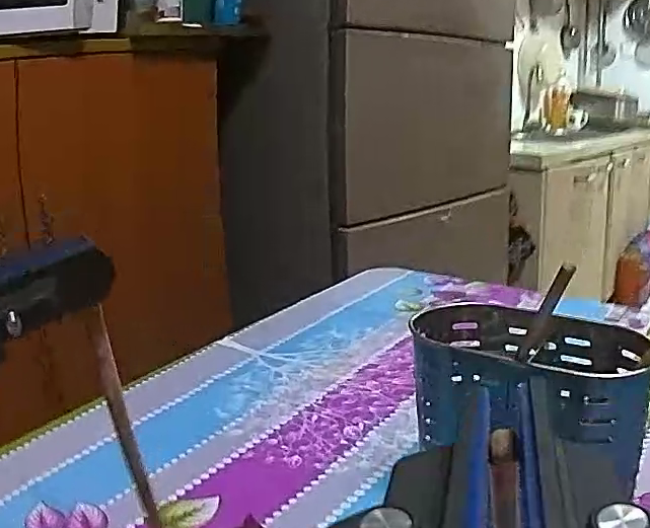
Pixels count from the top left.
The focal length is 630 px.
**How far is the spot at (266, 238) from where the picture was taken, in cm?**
That's 126.7 cm.

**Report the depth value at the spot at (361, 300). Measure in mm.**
Roughly 825 mm.

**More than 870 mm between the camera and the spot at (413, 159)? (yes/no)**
yes

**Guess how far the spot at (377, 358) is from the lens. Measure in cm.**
About 65.9 cm from the camera.

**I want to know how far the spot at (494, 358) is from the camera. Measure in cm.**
I'd estimate 33.0 cm.

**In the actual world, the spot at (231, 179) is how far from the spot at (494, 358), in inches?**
I get 41.5 in.

